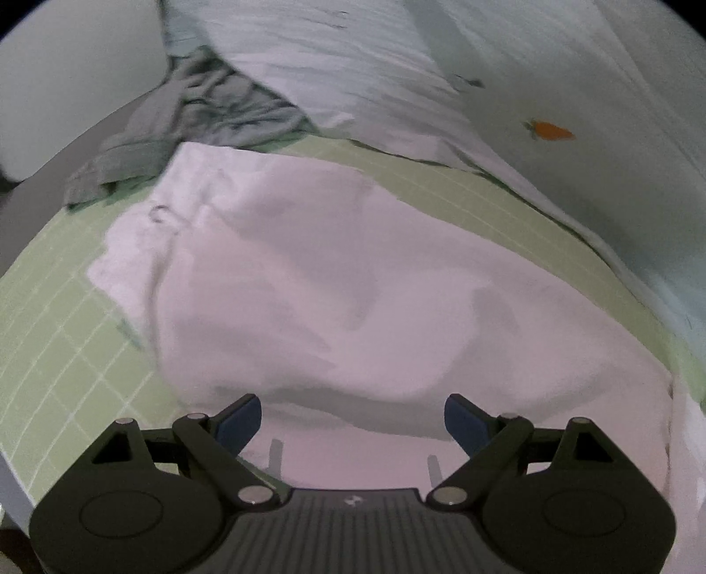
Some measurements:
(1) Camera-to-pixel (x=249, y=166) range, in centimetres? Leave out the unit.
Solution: 27.9
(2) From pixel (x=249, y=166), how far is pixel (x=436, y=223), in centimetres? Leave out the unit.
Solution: 18.3
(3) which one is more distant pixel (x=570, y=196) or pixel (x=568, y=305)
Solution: pixel (x=570, y=196)
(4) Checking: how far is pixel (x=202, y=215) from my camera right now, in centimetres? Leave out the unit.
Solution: 25.3
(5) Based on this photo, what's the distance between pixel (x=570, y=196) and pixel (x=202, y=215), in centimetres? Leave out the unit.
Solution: 50.8
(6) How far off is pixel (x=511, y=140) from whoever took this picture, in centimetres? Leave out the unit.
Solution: 41.6
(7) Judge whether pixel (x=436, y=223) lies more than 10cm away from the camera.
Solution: Yes
